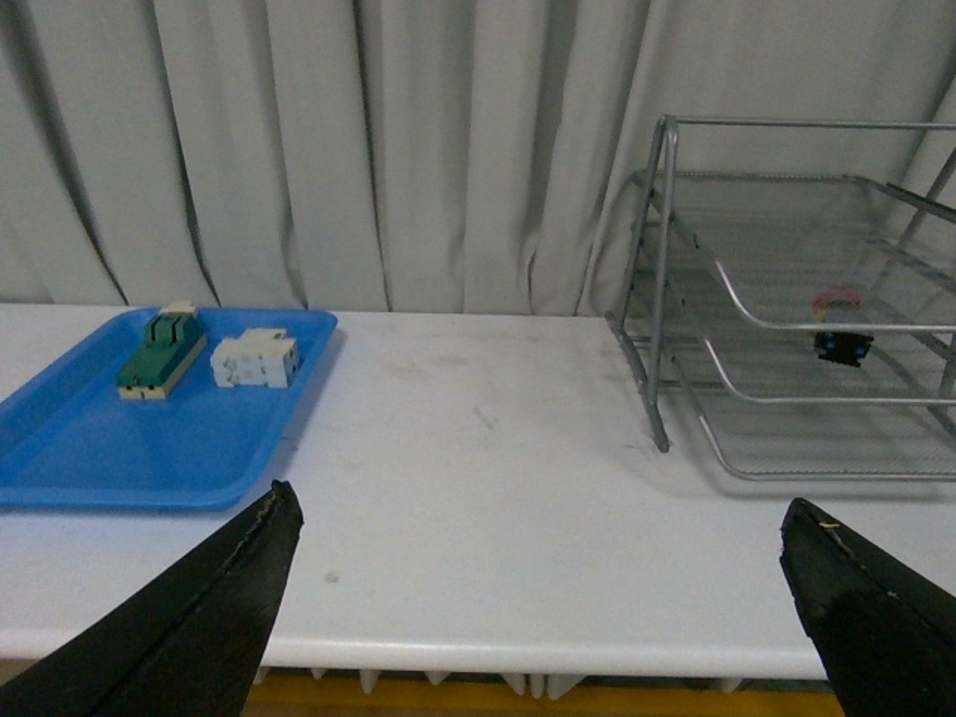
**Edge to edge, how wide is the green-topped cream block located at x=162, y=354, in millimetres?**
approximately 57 mm

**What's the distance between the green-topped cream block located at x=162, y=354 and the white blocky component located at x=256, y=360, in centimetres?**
approximately 10.2 cm

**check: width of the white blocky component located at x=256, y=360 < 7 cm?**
no

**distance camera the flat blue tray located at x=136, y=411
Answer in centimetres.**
approximately 57.3 cm

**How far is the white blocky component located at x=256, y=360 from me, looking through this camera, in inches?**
approximately 23.0 in

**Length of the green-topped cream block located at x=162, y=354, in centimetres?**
approximately 11.3 cm

